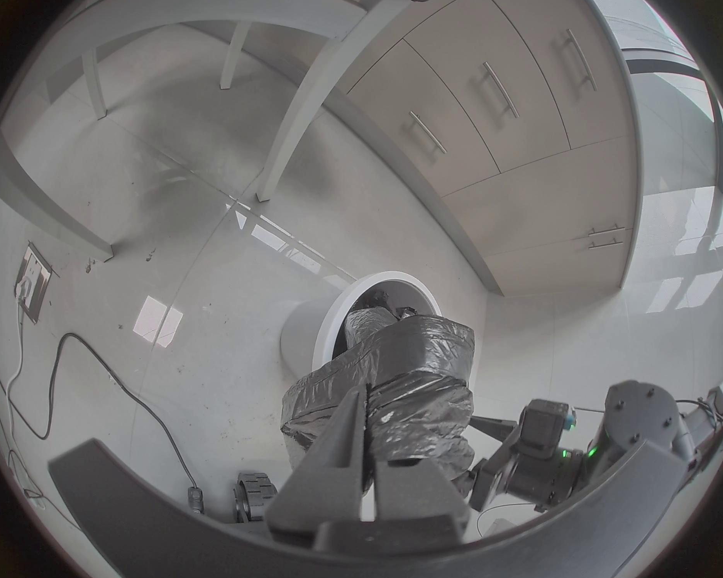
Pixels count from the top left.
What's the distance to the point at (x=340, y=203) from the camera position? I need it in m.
Roughly 0.51 m from the viewpoint.
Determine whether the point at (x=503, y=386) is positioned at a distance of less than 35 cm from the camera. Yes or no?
No.
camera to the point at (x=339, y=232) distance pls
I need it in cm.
50 cm.
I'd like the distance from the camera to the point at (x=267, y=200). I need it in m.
Depth: 0.39 m.
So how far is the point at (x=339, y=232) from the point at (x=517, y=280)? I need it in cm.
Straight line: 93 cm.
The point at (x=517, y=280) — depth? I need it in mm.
Roughly 853 mm.
